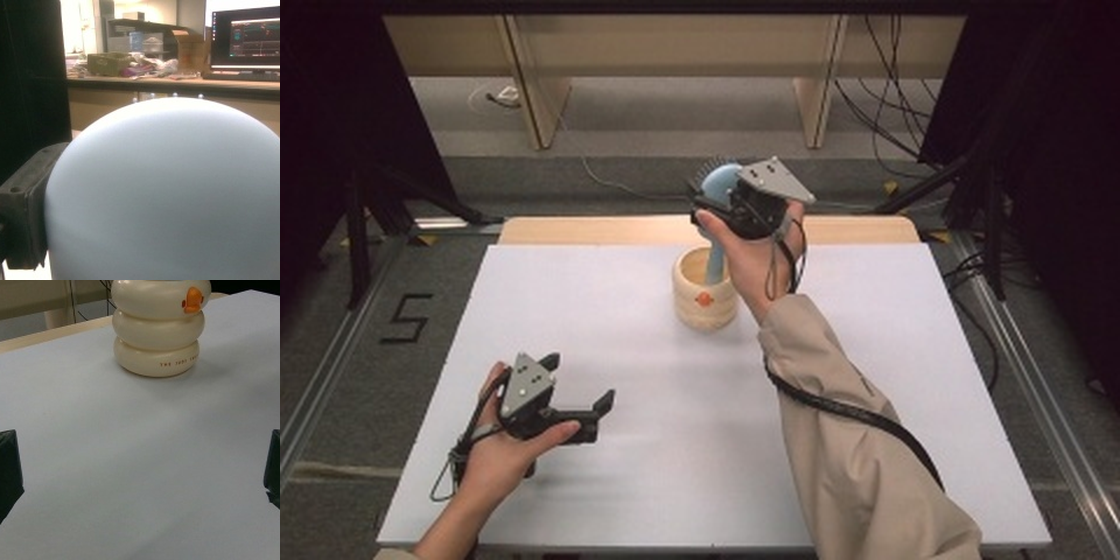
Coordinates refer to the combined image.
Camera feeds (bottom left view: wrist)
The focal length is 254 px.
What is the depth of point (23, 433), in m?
0.230
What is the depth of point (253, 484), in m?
0.187
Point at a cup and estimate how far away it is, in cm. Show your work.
Location: (161, 333)
Edge pixels: (113, 329), (203, 329)
Apparent size = 203 − 113 = 90 px
Physical size ≈ 9.8 cm
Distance from the camera = focal length × physical size ÷ apparent size = 254 × 9.8 ÷ 90 = 27.7 cm
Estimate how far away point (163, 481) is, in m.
0.190
